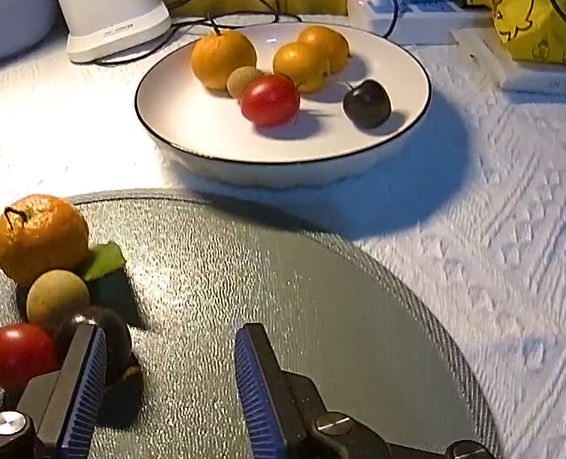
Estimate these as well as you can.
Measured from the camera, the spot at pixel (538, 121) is 0.274 metres away.
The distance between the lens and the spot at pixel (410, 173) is 0.243 metres.
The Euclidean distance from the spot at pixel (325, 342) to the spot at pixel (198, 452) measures 0.061 metres.
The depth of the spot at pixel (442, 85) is 0.307 metres.
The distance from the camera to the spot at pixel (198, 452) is 0.140 metres.
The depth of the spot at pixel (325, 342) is 0.171 metres.
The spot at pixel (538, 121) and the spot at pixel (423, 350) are 0.199 metres apart.
